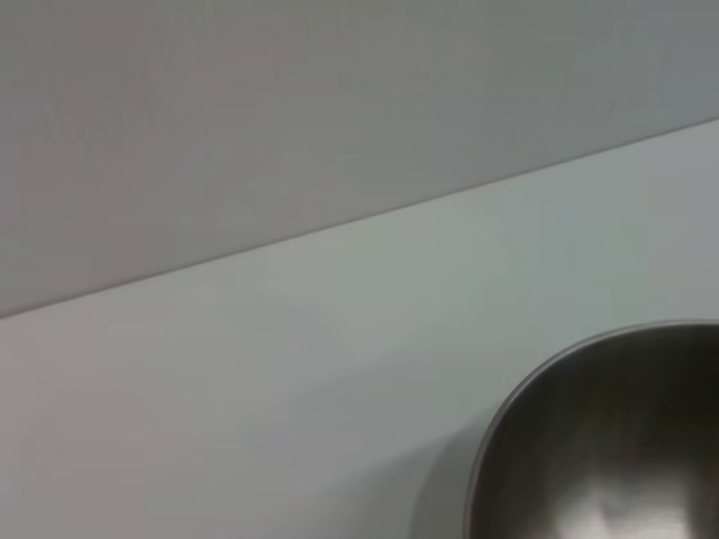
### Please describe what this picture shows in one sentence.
A dark grey, metallic-looking bowl is partly visible on a plain white surface, with a pale grey wall or panel behind it.

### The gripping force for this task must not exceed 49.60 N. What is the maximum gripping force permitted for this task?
49.60 N

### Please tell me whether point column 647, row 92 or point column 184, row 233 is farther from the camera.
point column 647, row 92

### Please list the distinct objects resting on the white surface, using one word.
Bowl

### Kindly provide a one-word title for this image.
Bowl

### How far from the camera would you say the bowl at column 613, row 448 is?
~33.0 cm

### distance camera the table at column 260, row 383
~39.7 cm

